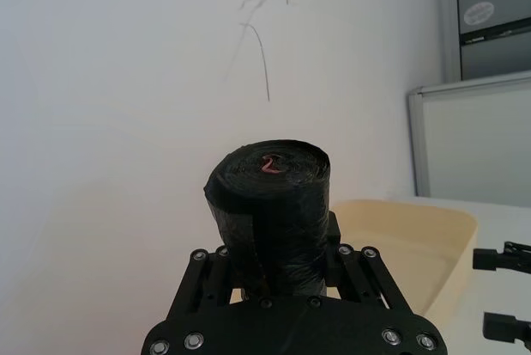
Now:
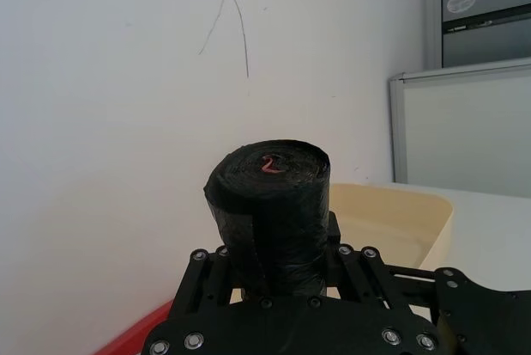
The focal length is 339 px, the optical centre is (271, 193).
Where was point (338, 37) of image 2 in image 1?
[355, 56]
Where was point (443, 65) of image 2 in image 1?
[463, 77]
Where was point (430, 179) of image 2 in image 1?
[453, 191]
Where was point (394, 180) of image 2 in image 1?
[416, 195]
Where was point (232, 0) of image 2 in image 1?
[252, 29]
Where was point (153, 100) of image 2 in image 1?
[178, 127]
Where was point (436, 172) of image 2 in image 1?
[458, 184]
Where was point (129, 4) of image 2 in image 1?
[157, 40]
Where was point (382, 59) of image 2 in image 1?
[399, 74]
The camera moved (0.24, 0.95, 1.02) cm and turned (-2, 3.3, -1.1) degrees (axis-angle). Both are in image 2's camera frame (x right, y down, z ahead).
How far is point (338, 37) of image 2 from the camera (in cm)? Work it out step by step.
Match in image 1: (355, 56)
Lens distortion: small
With the camera's turn undone = (355, 56) rotated by (2, -3.3, 1.1) degrees = (338, 45)
Disparity in y = 45 - 37 = 8 px, too small to triangulate
Estimated depth ≈ 57.0 cm
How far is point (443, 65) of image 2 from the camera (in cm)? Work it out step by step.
Match in image 1: (463, 77)
Lens distortion: small
With the camera's turn undone = (463, 77) rotated by (2, -3.3, 1.1) degrees = (442, 71)
Disparity in y = 71 - 65 = 6 px, too small to triangulate
Estimated depth ≈ 84.1 cm
